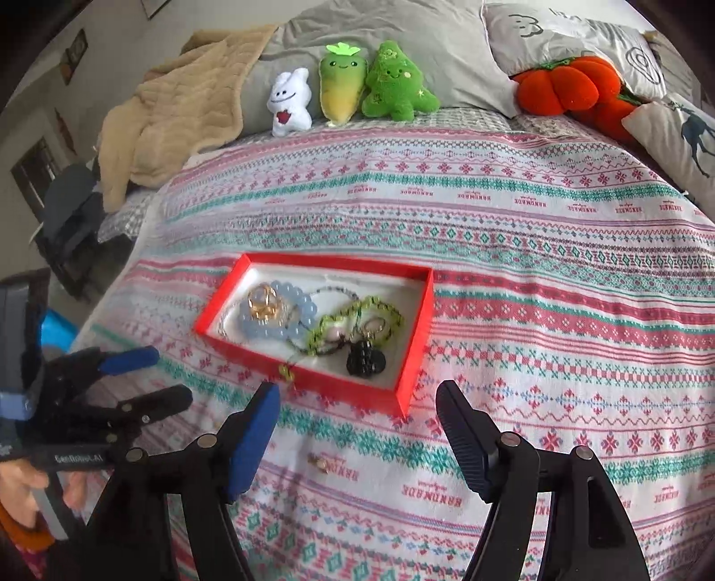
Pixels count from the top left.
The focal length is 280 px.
**Which is farther out, the spot at pixel 539,267 or the spot at pixel 180,303?
[A] the spot at pixel 539,267
[B] the spot at pixel 180,303**
[B]

**Not the pixel distance, the real one: how far is the spot at pixel 560,310 from the spot at pixel 376,296?
[A] 161 mm
[B] 253 mm**
[A]

**The spot at pixel 209,212 from the spot at pixel 180,303, distance?
[A] 140 mm
[B] 233 mm
[C] 84 mm
[D] 50 mm**
[B]

**The spot at pixel 376,296 is less than 80 mm from camera, true?
[A] Yes
[B] No**
[B]

